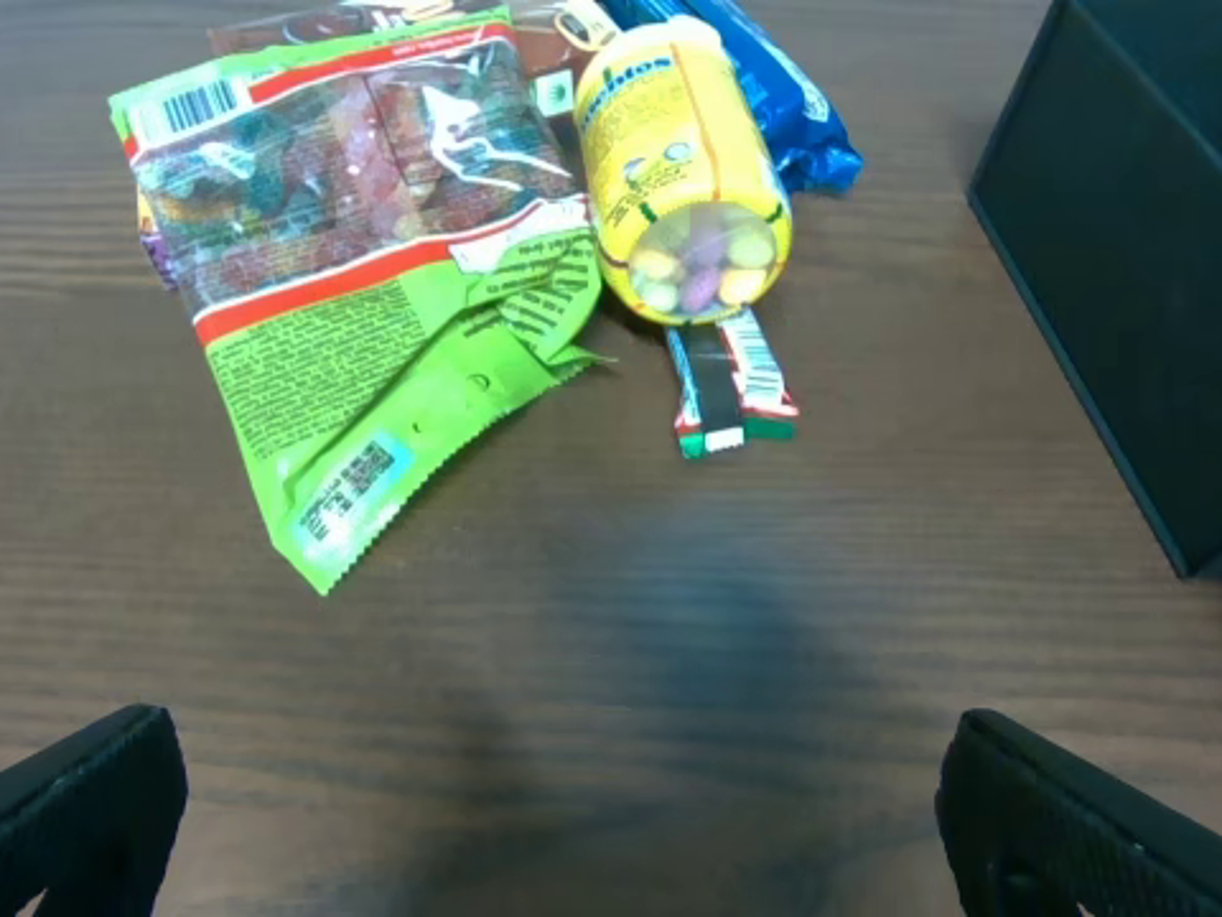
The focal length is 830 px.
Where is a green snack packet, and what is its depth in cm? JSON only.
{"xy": [370, 202], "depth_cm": 25.7}
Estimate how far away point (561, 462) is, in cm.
25.6
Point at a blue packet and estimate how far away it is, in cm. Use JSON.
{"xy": [798, 118], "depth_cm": 30.6}
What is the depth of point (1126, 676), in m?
0.21
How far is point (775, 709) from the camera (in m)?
0.21
